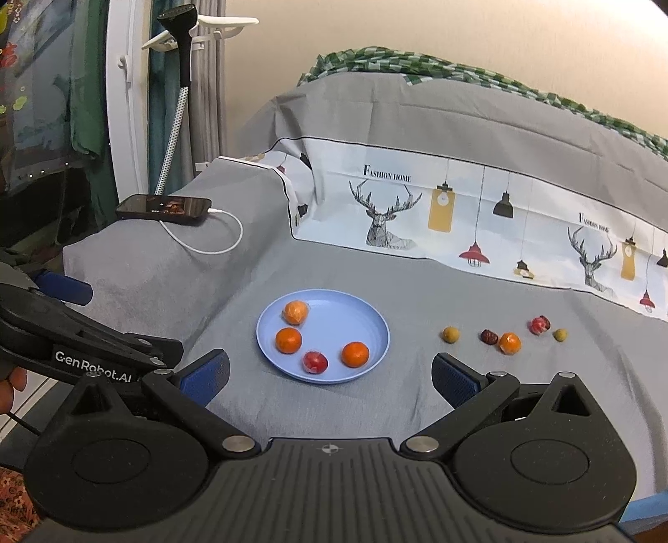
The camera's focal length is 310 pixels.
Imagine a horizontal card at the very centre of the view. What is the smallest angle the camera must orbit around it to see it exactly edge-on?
32 degrees
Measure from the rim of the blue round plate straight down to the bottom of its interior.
0.018 m
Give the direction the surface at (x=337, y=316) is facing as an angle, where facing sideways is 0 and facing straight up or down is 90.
86 degrees
